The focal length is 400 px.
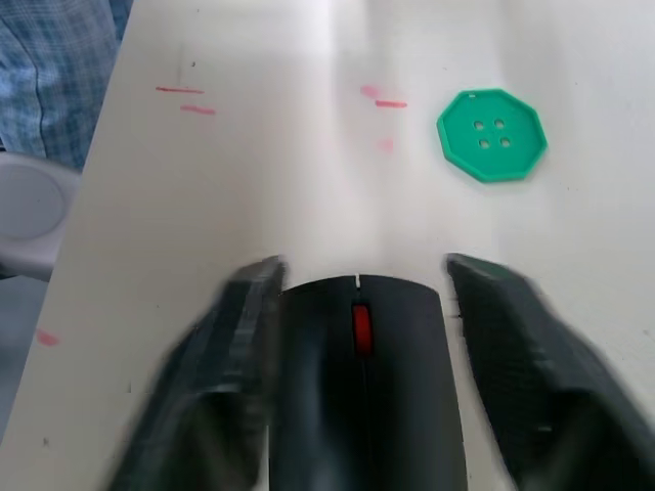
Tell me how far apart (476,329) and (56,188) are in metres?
0.35

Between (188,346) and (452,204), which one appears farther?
(452,204)

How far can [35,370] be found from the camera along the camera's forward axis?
13.9 cm

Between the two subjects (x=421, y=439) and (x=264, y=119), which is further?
(x=264, y=119)

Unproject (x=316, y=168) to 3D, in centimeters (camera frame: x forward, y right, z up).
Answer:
(16.8, -0.4, 3.1)

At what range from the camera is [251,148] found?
171mm

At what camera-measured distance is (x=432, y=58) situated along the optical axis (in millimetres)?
189

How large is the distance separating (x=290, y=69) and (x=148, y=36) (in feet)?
0.23

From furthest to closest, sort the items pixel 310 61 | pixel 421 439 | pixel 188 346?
pixel 310 61 > pixel 421 439 > pixel 188 346

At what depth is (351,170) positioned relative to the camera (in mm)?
168

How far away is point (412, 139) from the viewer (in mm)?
173

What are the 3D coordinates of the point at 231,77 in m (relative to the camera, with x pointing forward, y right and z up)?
(0.184, -0.043, 0.076)

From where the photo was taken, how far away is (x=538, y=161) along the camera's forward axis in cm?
17.0

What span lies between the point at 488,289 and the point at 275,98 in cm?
13.8

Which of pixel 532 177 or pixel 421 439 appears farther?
pixel 532 177

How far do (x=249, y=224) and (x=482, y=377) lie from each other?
106 mm

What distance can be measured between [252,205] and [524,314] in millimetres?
117

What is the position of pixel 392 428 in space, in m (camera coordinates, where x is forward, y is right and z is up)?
(0.108, 0.018, -0.050)

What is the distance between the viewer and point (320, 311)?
117mm

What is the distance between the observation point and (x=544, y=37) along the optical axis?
7.64 inches

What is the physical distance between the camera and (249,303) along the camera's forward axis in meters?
0.07

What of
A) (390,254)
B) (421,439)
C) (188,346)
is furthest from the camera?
(390,254)

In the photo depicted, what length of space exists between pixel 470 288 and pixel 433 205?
0.08m
